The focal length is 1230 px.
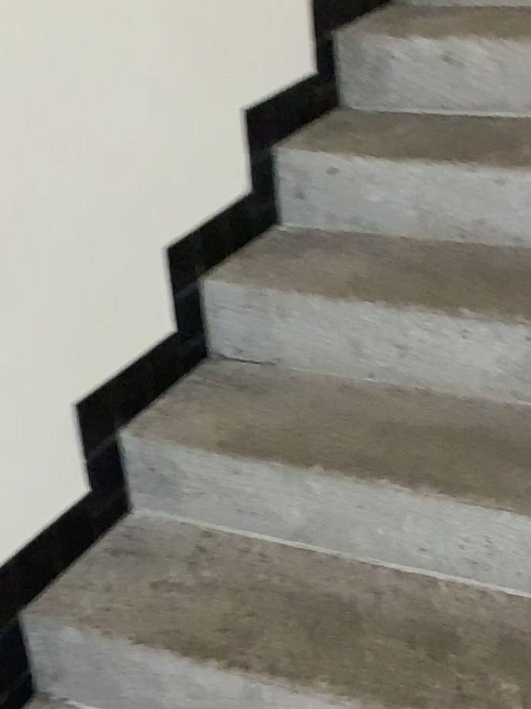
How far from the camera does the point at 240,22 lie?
2223 mm

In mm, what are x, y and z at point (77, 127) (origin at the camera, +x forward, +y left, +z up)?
(1827, 274, 332)

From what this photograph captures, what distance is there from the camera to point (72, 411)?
191cm

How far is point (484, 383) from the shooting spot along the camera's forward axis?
6.44 feet

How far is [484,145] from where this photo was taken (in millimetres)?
2294

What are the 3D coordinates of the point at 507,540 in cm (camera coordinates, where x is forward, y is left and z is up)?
(173, -34, -26)

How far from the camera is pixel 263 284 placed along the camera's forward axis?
2.17 meters

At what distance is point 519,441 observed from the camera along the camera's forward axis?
6.11 feet

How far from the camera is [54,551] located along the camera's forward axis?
189 cm

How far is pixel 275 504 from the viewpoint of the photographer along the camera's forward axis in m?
1.92

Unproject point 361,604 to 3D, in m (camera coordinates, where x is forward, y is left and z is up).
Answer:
(1.77, -0.14, -0.36)

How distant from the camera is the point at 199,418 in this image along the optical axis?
2025mm
